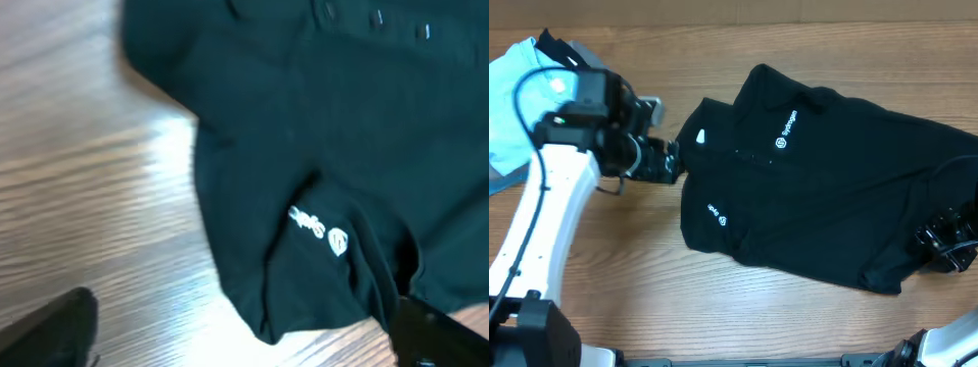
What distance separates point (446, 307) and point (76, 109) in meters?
0.32

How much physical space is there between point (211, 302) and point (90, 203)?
0.337ft

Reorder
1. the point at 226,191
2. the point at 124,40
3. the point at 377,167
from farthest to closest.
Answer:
the point at 377,167 > the point at 226,191 > the point at 124,40

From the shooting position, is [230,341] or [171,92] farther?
[230,341]

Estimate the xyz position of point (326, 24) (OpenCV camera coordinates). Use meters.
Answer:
(0.055, -0.107, 0.243)

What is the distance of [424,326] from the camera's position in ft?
0.26

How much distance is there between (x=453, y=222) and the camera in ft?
0.97

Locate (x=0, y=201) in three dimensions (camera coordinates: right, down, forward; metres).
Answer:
(-0.138, 0.010, 0.205)

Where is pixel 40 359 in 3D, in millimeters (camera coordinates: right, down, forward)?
(-40, 35, 72)

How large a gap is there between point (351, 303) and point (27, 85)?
0.832ft

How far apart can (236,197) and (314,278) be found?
8.3 centimetres

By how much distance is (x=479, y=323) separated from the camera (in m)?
0.32

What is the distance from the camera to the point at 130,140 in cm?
22.0

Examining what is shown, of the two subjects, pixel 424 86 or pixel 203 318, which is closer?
pixel 203 318

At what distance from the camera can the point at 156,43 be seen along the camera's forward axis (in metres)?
0.21

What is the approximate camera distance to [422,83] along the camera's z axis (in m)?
0.27

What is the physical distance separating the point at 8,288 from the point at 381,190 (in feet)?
0.84

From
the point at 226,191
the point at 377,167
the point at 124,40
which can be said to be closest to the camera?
the point at 124,40

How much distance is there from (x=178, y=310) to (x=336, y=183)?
0.457 feet

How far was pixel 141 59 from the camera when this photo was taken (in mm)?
211

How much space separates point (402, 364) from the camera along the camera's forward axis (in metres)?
0.09

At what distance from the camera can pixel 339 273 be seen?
264 millimetres

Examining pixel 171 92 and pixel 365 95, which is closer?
pixel 171 92
